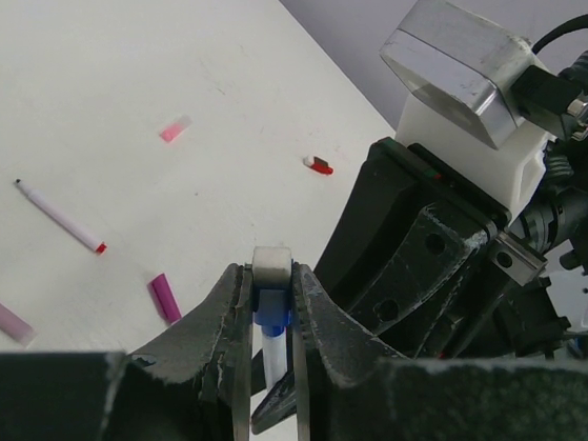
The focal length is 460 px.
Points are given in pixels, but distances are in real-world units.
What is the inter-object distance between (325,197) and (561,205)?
14.65 inches

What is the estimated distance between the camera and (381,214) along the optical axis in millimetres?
179

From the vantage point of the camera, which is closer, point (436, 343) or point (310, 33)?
point (436, 343)

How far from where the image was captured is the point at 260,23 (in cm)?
69.0

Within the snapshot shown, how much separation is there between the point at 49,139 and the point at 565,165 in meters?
0.380

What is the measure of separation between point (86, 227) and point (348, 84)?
52.9 cm

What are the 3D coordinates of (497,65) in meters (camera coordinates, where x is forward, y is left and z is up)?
(0.130, -0.057, 0.044)

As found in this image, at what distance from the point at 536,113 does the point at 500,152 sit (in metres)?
0.026

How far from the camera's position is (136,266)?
0.380m

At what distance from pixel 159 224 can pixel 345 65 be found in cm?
54.0

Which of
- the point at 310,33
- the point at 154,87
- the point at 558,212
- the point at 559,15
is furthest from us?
the point at 310,33

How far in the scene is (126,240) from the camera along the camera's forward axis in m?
0.386

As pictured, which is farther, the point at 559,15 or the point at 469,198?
the point at 559,15

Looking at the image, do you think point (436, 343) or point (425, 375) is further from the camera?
point (436, 343)

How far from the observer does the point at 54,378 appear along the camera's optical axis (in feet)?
0.106

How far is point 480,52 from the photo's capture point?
0.133 m

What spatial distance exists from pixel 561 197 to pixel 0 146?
390 millimetres

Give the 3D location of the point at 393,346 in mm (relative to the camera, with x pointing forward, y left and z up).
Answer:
(201, -43, -55)

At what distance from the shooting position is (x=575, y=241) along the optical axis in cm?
26.2

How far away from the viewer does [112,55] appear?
47.5cm

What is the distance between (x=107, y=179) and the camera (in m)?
0.402

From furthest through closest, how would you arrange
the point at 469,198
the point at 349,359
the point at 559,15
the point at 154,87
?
the point at 559,15 → the point at 154,87 → the point at 469,198 → the point at 349,359

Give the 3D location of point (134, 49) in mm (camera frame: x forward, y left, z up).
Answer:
(499, 178, 190)
